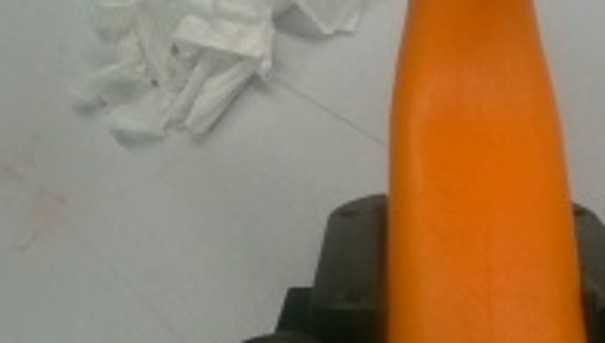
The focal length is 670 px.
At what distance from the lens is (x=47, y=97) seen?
0.298 m

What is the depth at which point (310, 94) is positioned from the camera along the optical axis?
255 millimetres

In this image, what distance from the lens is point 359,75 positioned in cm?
25.3

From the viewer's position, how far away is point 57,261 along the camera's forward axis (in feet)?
0.810

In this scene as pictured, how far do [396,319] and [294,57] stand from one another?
0.202 metres

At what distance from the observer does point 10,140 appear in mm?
289

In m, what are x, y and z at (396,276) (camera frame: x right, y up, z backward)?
(0.011, -0.013, -0.079)

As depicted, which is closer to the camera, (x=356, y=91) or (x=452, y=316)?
(x=452, y=316)

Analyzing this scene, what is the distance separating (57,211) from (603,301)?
0.225m

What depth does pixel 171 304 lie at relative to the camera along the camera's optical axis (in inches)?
8.74

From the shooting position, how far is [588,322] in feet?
0.240

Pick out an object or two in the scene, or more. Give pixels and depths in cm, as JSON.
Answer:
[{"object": "orange handle", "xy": [483, 307], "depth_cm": 7.3}, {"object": "paper scraps", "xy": [223, 13], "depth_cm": 25.6}]

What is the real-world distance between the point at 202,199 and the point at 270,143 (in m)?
0.031

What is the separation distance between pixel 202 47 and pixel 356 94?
0.193 ft

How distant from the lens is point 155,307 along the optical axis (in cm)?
22.3

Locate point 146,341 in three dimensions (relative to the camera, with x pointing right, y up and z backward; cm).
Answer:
(-4.8, -5.4, -21.7)

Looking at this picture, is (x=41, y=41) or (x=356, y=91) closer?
(x=356, y=91)
